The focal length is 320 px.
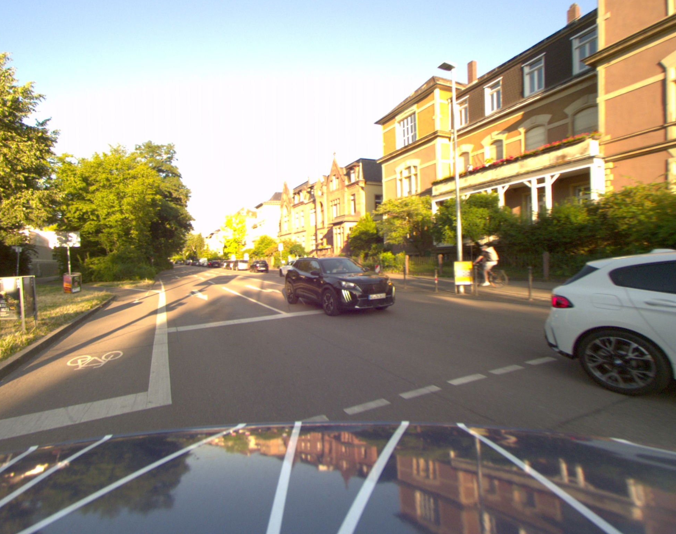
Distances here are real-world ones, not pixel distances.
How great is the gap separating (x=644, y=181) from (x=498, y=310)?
12079 mm

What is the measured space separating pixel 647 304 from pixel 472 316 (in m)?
5.17

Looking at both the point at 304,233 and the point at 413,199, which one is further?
the point at 304,233

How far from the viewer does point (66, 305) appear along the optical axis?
425 inches

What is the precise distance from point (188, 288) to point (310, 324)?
43.8 feet

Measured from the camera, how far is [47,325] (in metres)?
7.18

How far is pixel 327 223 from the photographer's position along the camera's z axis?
144 feet

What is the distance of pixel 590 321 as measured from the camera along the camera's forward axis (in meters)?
3.70

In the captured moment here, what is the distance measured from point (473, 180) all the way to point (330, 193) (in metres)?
23.3

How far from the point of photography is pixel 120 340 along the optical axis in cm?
659

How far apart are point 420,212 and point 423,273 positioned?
15.3ft

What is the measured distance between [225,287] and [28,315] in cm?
1187

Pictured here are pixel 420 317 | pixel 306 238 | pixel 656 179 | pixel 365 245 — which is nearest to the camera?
pixel 420 317

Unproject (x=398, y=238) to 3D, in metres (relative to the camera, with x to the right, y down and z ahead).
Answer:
(4.33, -2.17, 24.62)

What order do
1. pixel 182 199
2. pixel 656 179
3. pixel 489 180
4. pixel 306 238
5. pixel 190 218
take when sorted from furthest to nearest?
pixel 306 238 → pixel 182 199 → pixel 190 218 → pixel 489 180 → pixel 656 179

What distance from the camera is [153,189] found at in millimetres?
27572

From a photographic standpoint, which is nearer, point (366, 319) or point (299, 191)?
point (366, 319)

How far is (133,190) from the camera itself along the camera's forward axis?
81.8ft

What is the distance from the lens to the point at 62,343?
6.46m

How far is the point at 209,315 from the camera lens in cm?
942

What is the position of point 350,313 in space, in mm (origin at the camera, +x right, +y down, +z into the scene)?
(227, 1126, 7840)

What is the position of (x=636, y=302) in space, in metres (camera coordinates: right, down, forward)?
(2.96, 0.35, 3.61)

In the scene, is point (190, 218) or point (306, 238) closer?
point (190, 218)
